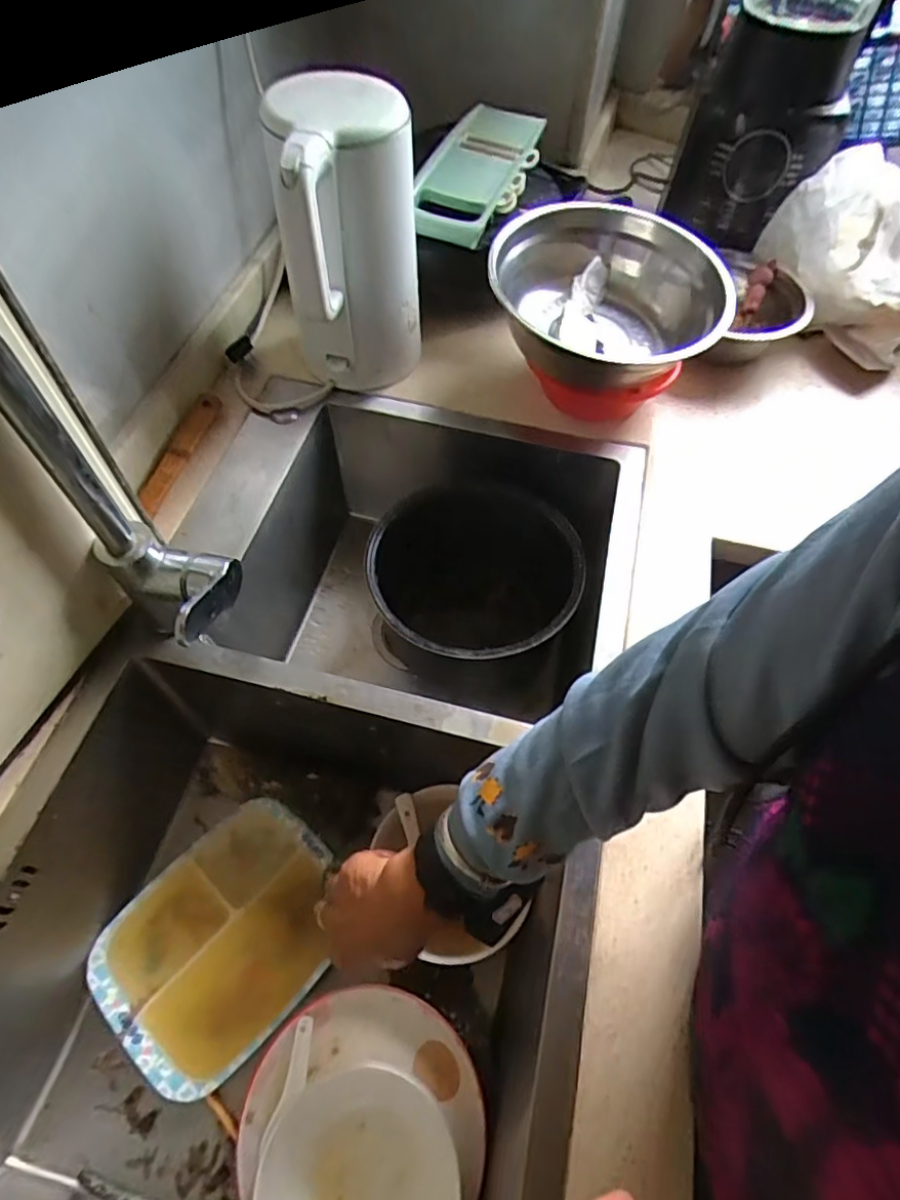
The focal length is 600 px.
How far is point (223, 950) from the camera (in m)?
0.57
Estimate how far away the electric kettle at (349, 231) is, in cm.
62.0
